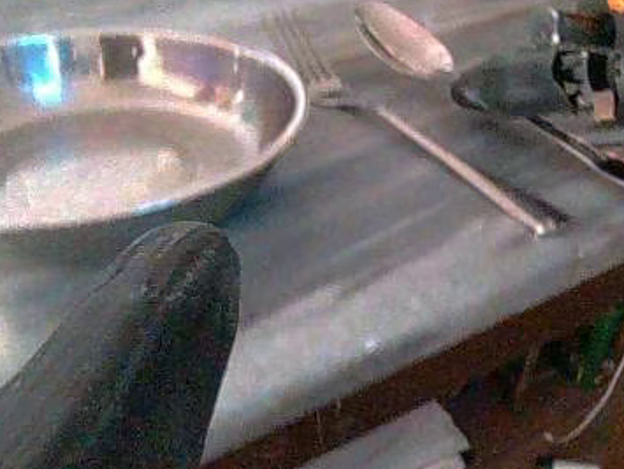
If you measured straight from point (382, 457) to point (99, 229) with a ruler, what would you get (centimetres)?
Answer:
Roughly 59.3 cm
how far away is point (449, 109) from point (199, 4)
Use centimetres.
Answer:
Roughly 21.6 cm
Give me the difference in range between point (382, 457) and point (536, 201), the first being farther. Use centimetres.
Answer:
Roughly 47.4 cm
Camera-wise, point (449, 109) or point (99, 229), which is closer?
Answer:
Point (99, 229)
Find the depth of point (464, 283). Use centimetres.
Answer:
Roughly 23.2 cm
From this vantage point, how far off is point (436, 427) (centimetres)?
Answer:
Roughly 77.4 cm
